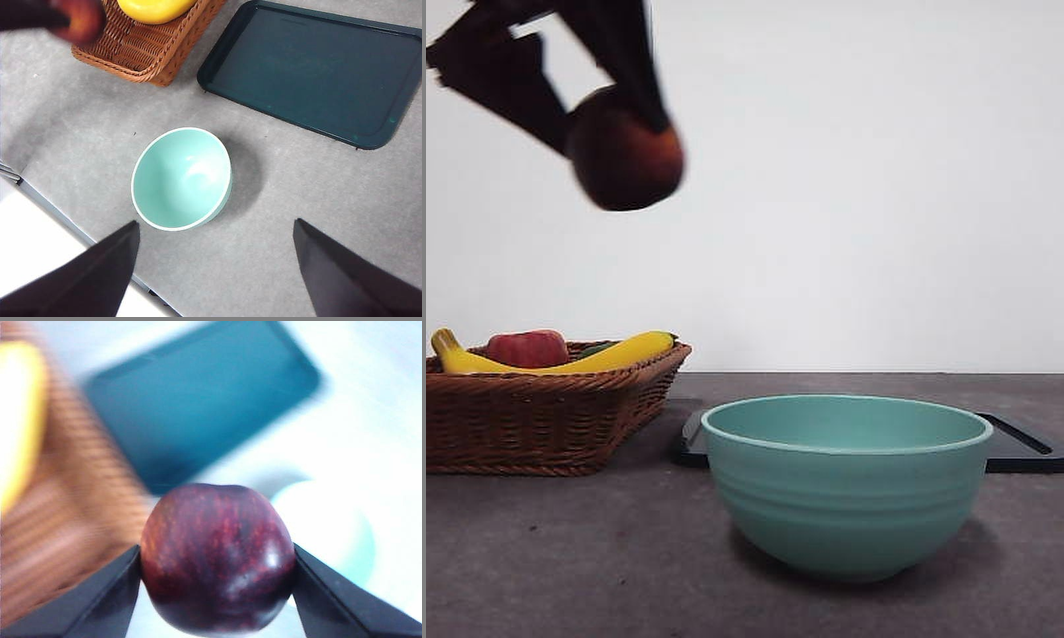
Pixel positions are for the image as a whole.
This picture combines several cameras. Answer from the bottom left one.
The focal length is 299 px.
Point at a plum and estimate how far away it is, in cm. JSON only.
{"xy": [217, 559], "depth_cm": 9.1}
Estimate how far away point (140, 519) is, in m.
0.247
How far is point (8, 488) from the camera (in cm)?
24.6
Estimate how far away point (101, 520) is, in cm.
28.9
